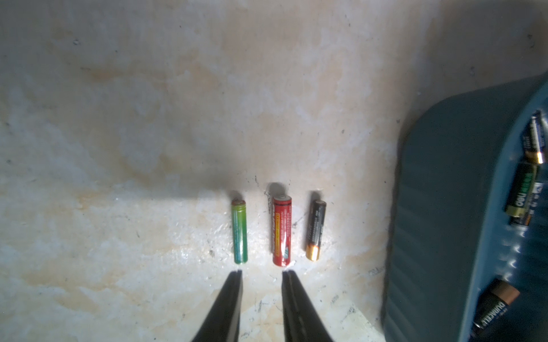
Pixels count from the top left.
### Is the red battery at 280,201 within 3.6 cm of the gripper's line of approach? (yes/no)
yes

### The gripper must shift which way to line up with the black-green battery at 238,203, left or right? Use a full sentence.
Aligning the TCP with the black-green battery at 238,203 requires a shift to the left.

### Which vertical adjustment, up or down in the camera picture, aims the jaws straight at the black-green battery at 238,203? Use a full sentence.
Aiming the end effector at the black-green battery at 238,203 requires, in the camera image, a move up.

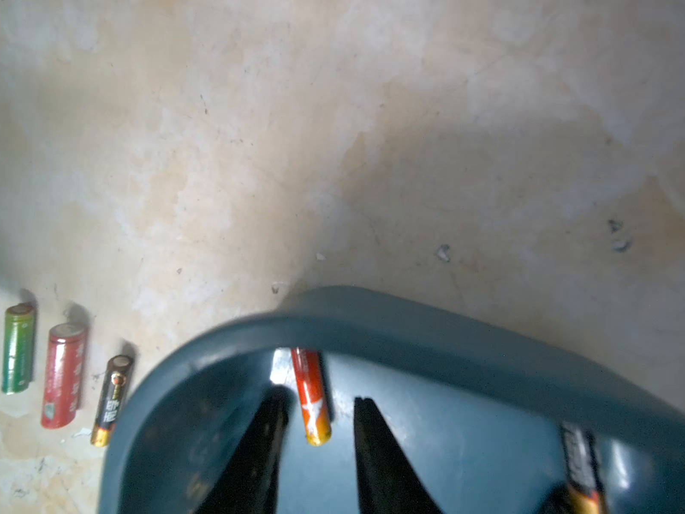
### Is the slim red-orange battery at 311,400 within 2 cm of the gripper's line of approach? (yes/no)
yes

